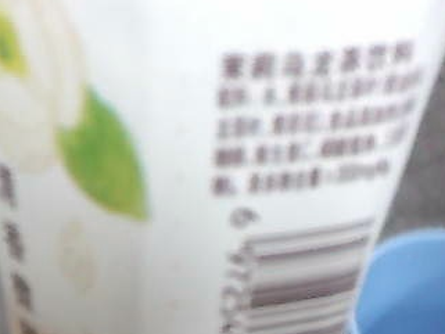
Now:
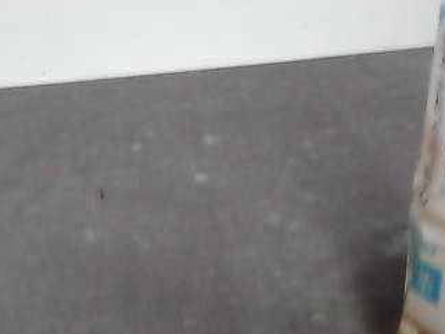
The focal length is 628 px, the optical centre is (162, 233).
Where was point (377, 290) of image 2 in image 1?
out of view
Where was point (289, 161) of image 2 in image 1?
hidden
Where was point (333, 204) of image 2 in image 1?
hidden
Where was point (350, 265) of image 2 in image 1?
hidden
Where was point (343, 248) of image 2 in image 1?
hidden
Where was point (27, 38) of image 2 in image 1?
out of view
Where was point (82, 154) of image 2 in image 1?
out of view
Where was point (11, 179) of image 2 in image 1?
out of view
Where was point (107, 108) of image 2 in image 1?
out of view
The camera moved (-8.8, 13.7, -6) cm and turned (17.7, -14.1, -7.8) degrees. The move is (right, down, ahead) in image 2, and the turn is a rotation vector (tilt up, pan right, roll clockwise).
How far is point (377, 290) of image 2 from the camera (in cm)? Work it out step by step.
In image 1: out of view, so can't triangulate
Depth ~ 34.7 cm
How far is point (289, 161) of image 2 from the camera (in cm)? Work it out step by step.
In image 1: hidden, so can't triangulate
Depth ~ 48.9 cm
